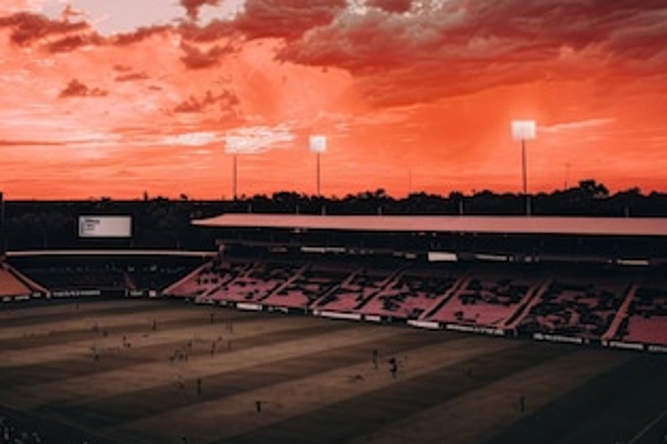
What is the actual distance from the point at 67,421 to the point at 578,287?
4431 cm

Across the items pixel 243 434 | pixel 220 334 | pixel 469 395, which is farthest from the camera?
pixel 220 334

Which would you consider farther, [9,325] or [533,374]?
[9,325]

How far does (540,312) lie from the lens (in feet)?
194

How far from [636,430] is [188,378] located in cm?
2207

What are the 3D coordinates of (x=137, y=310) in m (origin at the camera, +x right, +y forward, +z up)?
(-18.84, 68.39, -8.49)

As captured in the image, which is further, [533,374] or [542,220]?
[542,220]

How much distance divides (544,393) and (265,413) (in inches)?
575

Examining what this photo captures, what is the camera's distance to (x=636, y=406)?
37.0 meters

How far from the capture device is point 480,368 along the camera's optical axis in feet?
148

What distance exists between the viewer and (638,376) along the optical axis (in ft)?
143

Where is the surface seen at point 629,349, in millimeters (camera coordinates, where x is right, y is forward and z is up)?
(19247, 51828, -8229)

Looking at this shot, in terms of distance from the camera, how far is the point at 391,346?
51867 mm

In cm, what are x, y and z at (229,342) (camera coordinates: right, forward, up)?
(-764, 5244, -863)

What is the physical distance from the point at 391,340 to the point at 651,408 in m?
20.7

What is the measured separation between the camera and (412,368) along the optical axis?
1762 inches

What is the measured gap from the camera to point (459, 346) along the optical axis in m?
52.2

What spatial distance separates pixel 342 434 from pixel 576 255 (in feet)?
130

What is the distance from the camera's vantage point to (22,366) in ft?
141

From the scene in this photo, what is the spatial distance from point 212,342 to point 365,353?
1107 cm

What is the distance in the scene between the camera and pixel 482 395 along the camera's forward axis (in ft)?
127

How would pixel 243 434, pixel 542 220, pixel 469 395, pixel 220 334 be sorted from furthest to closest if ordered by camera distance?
pixel 542 220 > pixel 220 334 > pixel 469 395 > pixel 243 434

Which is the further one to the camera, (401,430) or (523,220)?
(523,220)
